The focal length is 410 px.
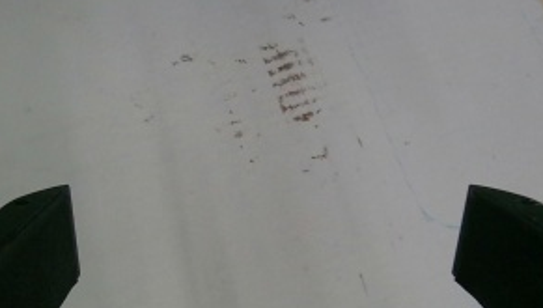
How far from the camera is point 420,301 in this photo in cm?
29.6

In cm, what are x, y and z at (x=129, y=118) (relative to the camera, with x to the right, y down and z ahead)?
(-10.6, -2.6, 29.4)

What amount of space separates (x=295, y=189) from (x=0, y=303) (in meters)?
0.251

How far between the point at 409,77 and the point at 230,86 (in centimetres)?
15.3

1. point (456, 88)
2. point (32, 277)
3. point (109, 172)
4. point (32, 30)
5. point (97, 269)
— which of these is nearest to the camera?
point (32, 277)

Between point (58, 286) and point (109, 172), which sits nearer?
point (58, 286)

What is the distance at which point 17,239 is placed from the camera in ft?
0.216

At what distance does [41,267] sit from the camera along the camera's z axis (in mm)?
73

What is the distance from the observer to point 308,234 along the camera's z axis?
0.967 feet

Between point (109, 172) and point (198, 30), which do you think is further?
point (198, 30)

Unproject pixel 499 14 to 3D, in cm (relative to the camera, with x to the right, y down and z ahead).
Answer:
(20.7, -12.8, 40.2)

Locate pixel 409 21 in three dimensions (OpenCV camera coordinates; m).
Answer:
(0.120, -0.116, 0.377)

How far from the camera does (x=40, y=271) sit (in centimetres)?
7.2

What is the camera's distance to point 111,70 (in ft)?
0.995

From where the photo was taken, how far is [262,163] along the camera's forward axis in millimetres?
305

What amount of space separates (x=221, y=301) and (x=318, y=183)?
0.364ft

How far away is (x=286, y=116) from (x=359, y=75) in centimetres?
7.5

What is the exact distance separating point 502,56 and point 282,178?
0.773 feet

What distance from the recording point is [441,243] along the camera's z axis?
0.314 metres

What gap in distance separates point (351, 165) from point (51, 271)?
26.5 centimetres

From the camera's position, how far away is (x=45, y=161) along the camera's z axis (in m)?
0.271

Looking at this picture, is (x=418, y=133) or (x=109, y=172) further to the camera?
(x=418, y=133)

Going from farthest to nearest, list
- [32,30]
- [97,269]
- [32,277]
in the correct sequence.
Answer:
[32,30] > [97,269] > [32,277]
